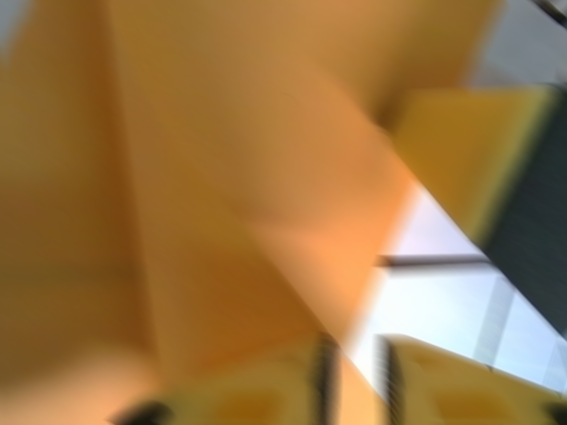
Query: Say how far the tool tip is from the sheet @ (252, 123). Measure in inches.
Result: 2.2 inches.
